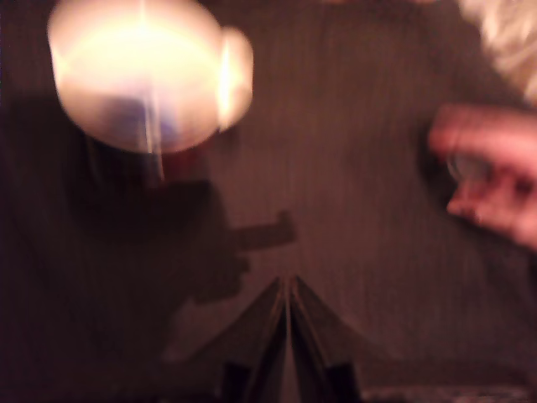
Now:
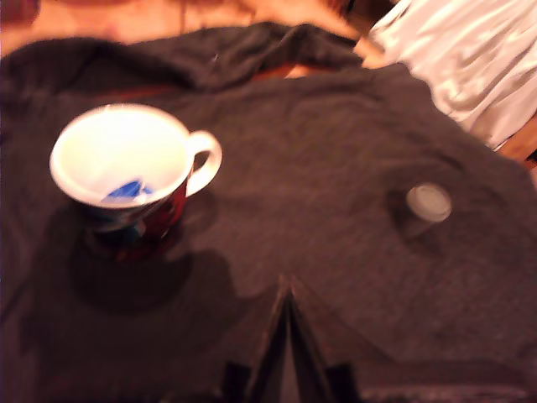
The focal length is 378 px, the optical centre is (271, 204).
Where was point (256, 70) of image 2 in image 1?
out of view
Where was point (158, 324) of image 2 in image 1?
[168, 275]
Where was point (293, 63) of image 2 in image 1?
out of view
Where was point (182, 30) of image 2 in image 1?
out of view
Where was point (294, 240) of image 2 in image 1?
[319, 193]
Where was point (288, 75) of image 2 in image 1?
out of view
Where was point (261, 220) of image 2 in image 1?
[284, 166]
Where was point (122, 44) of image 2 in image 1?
out of view
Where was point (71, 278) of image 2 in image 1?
[70, 215]
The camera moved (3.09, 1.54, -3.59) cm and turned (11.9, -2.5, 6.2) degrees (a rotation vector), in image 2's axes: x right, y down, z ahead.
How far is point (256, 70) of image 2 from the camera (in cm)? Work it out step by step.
Same point in image 1: out of view, so can't triangulate
Estimated depth ~ 43.4 cm
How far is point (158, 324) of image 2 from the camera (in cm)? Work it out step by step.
Same point in image 1: (168, 275)
Lens distortion: small
Corrected for the turn = (168, 275) rotated by (-11.9, 2.5, -6.2) degrees = (192, 370)
Parallax in y = 370 - 324 = 46 px
Pixels from centre = 370 - 204 = 166 px
Depth = (focal length * move down - pixels from centre * move ahead) / parallax = (378 * 1.54 - 166 * (-3.59)) / 46 = (582.12 - (-595.94)) / 46 = 1178.06 / 46 = 25.6 cm
